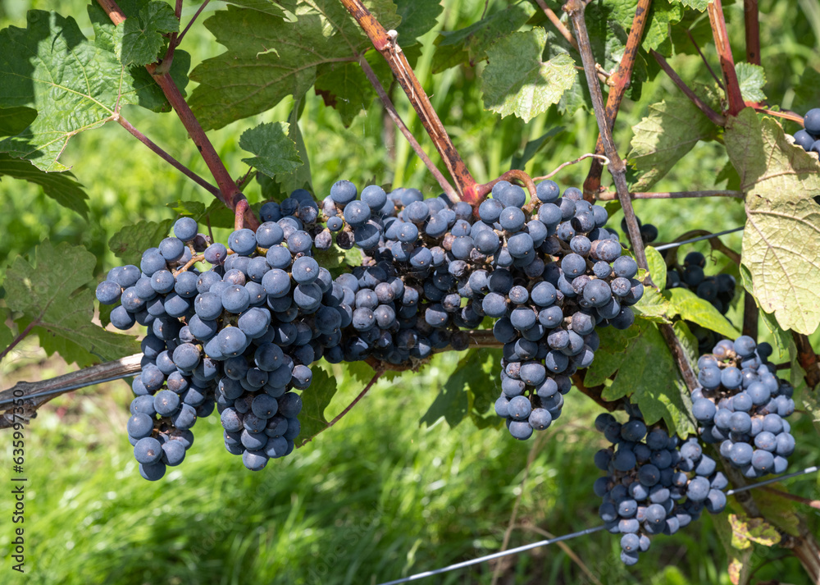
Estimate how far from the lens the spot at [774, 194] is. roughly 51.9 centimetres
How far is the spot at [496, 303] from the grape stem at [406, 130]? roughly 10.7 centimetres
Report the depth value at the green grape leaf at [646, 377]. roughly 53.0 centimetres
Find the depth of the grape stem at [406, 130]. roughly 50.6 centimetres
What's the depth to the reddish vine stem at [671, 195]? roughly 52.6 centimetres
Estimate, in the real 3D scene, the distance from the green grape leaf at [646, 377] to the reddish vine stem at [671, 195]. roughly 9.9 centimetres
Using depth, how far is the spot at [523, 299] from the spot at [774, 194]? roughly 16.1 centimetres
